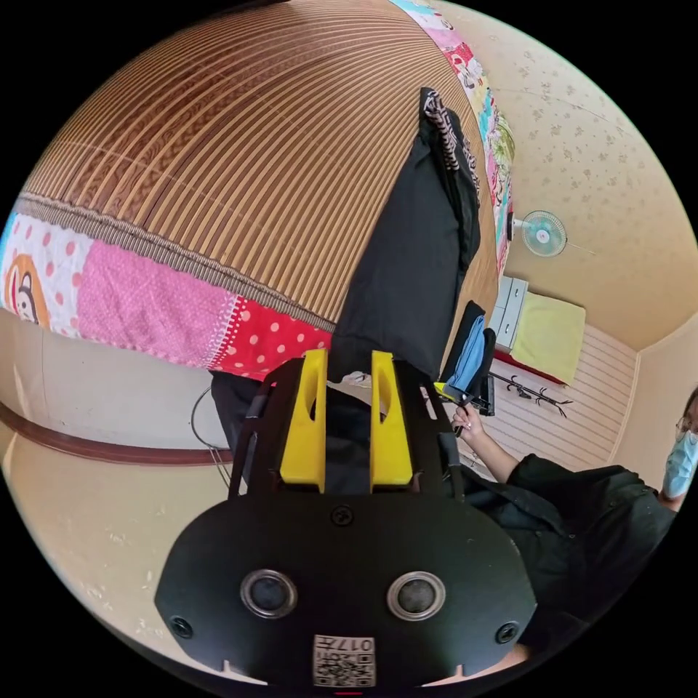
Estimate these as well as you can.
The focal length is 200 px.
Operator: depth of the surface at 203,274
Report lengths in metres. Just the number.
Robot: 0.116
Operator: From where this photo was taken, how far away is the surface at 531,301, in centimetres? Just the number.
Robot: 190.0
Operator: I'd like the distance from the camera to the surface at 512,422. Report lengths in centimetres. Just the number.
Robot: 205.9
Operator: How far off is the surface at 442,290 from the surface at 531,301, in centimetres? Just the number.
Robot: 252.9
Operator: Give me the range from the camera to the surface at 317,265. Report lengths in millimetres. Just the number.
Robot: 184
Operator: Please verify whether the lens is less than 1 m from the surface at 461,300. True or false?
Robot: true
